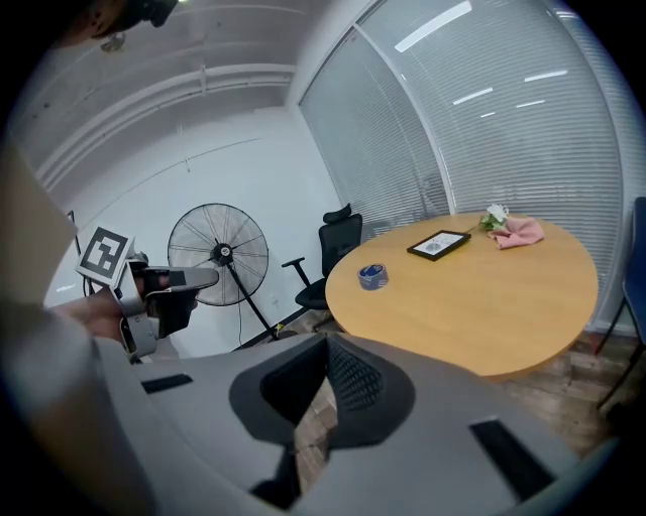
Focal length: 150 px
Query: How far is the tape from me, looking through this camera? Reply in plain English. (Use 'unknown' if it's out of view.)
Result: Close to 46 centimeters.
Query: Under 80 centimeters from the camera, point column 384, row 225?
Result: No.
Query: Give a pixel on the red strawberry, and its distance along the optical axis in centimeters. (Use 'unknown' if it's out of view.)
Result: unknown
